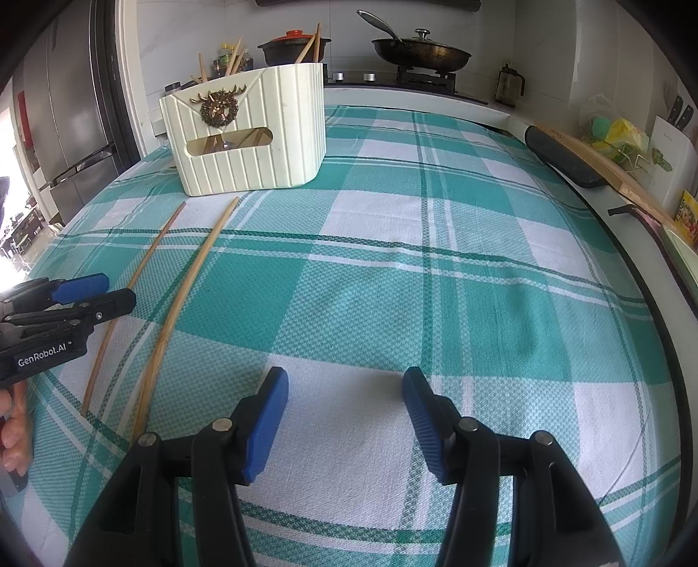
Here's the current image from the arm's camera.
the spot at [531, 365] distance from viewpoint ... 12 centimeters.
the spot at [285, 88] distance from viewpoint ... 17 centimeters.
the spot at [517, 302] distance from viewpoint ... 15 centimeters.
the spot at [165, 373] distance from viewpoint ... 12 centimeters.
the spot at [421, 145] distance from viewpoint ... 34 centimeters.
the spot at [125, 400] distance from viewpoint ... 11 centimeters.
